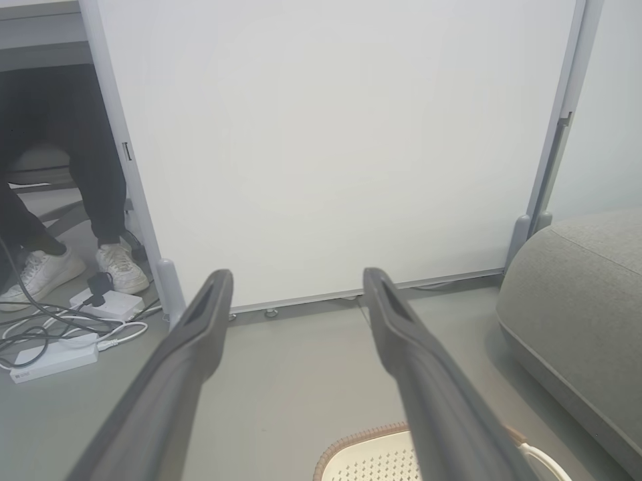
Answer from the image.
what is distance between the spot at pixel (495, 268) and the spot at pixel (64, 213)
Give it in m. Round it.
roughly 1.79 metres

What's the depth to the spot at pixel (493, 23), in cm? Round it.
roughly 71 centimetres

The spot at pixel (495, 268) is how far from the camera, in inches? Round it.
roughly 40 inches

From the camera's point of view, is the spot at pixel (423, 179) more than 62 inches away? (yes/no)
no

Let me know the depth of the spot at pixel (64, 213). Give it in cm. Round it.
roughly 144 centimetres

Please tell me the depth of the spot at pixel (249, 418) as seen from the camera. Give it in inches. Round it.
roughly 26 inches

